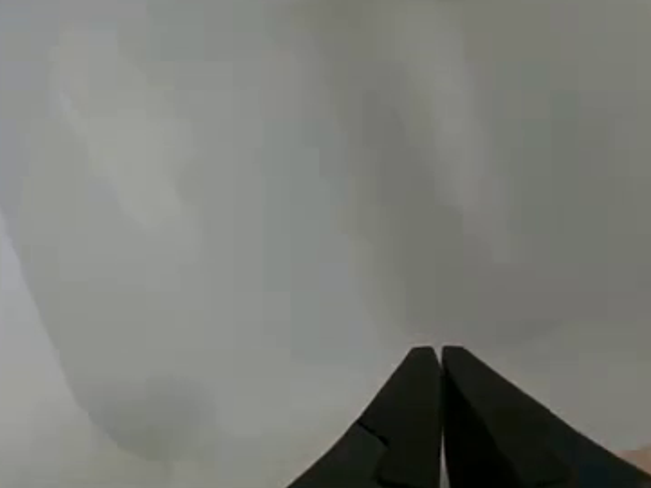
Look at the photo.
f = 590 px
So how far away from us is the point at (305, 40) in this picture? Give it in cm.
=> About 18.3 centimeters from the camera.
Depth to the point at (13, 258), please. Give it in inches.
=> About 7.1 inches.
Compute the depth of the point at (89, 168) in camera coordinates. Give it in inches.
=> Around 7.1 inches.
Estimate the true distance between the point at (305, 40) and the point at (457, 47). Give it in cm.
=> Straight line: 4.9 centimeters.
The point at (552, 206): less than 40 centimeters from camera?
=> yep
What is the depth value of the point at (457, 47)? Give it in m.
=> Around 0.188 meters.
